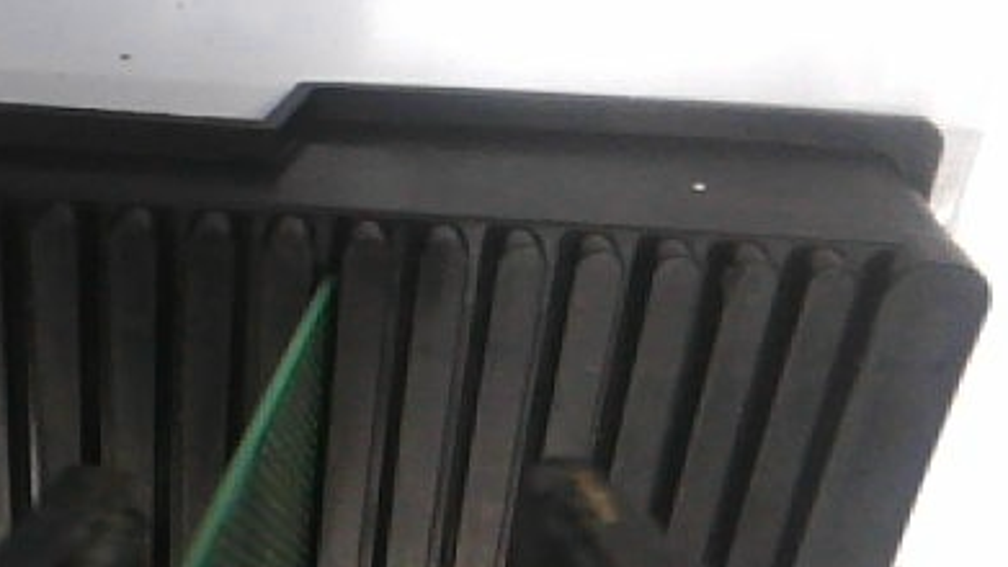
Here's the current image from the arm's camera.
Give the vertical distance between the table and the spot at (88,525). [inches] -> 3 inches
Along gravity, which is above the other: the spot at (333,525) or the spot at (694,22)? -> the spot at (333,525)
